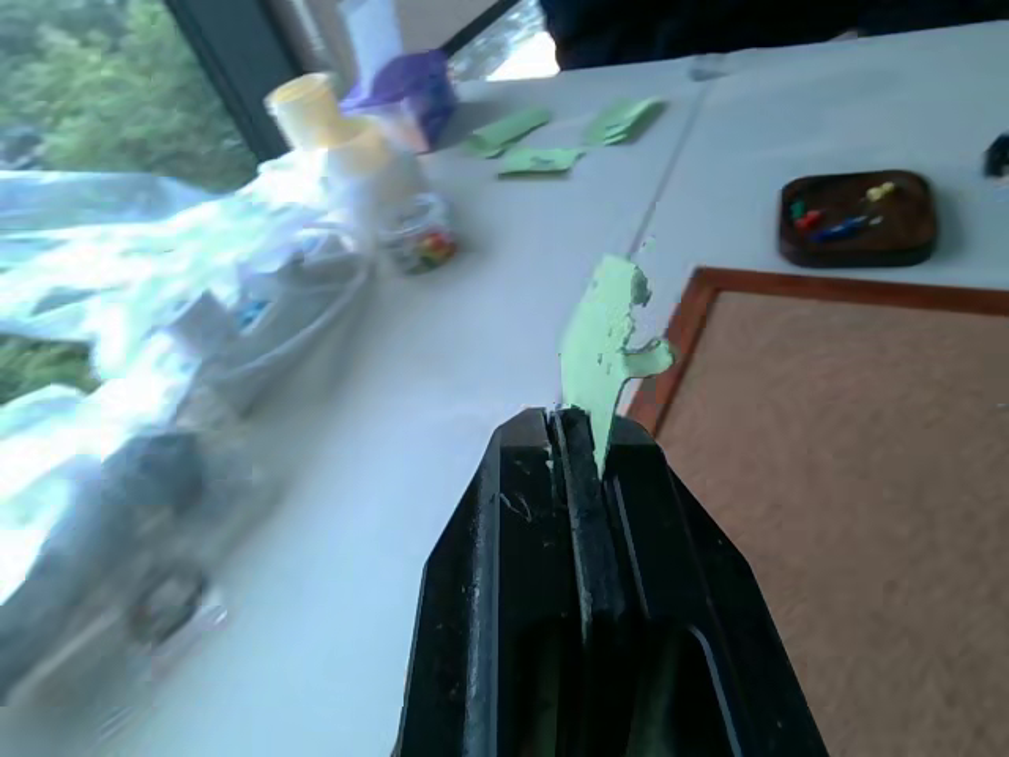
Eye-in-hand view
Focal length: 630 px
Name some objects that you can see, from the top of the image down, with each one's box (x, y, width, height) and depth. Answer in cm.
- purple container: [341, 50, 116, 103], 62.2 cm
- cream plastic bottle: [265, 73, 164, 170], 48.6 cm
- small black object: [984, 132, 25, 46], 38.2 cm
- brown wooden tray: [779, 170, 159, 98], 36.1 cm
- clear plastic jar: [378, 192, 79, 81], 49.1 cm
- colorful push pin: [812, 216, 57, 27], 38.0 cm
- cork board: [631, 270, 378, 487], 28.2 cm
- clear plastic bag: [0, 390, 276, 313], 30.0 cm

